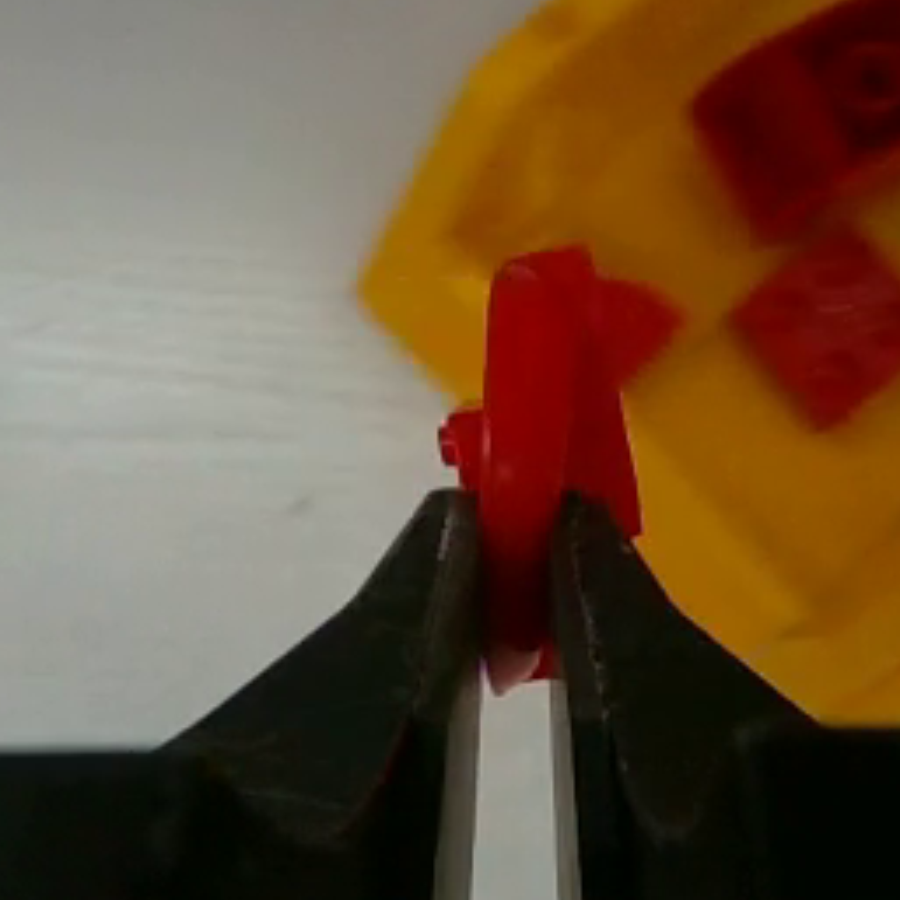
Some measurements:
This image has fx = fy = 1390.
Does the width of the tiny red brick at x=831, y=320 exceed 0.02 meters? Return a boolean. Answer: true
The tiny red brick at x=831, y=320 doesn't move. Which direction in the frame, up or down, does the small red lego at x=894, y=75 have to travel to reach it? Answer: down
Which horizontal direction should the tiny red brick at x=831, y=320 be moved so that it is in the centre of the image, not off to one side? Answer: left
